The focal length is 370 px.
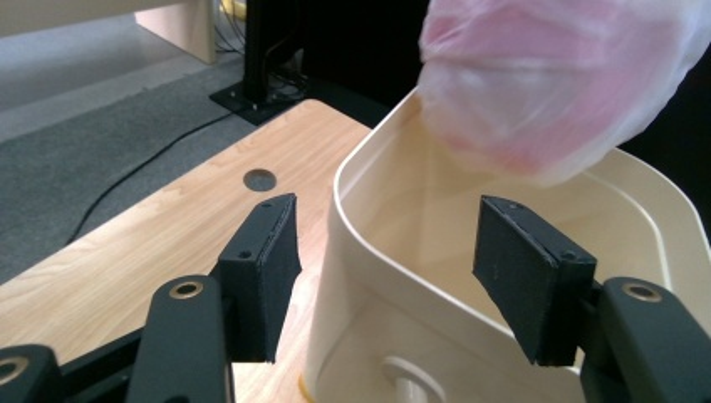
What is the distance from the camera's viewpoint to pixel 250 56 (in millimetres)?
1624

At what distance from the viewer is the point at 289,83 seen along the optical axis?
191.3 centimetres

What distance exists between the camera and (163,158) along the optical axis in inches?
55.46

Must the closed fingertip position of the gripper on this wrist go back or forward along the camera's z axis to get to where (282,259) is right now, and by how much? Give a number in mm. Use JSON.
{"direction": "back", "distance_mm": 20}

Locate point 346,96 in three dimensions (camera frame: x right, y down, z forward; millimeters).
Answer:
(-41, -474, 1644)

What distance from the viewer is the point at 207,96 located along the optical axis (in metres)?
1.735

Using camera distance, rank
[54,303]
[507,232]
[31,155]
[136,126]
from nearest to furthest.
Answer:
[507,232] → [54,303] → [31,155] → [136,126]

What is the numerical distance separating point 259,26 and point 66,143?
34.26 inches

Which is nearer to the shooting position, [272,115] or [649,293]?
[649,293]

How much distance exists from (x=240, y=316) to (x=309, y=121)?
0.627m

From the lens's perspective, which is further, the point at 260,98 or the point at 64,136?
the point at 260,98

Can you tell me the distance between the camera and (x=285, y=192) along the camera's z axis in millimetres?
546

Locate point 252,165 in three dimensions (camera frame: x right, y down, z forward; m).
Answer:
(-0.160, -0.057, 0.568)

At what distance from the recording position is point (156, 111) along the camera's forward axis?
1583 mm

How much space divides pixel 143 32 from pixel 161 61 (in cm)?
32.1

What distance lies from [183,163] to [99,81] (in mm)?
672

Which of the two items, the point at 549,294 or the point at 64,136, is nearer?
the point at 549,294

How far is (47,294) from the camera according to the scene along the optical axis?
14.75 inches

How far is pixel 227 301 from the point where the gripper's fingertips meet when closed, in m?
0.054

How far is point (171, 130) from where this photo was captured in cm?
152.8

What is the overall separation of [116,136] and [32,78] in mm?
526

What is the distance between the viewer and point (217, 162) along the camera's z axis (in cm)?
55.7

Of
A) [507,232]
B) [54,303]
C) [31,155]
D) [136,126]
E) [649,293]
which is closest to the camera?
[649,293]

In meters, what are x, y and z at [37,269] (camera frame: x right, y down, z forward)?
(-0.343, 0.073, 0.390)

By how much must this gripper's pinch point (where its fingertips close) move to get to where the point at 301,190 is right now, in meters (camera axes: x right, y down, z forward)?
(-0.092, -0.024, 0.440)

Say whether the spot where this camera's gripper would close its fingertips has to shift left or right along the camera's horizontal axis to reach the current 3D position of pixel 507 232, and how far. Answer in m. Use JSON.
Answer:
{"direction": "right", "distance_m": 0.026}

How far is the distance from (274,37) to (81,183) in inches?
38.16
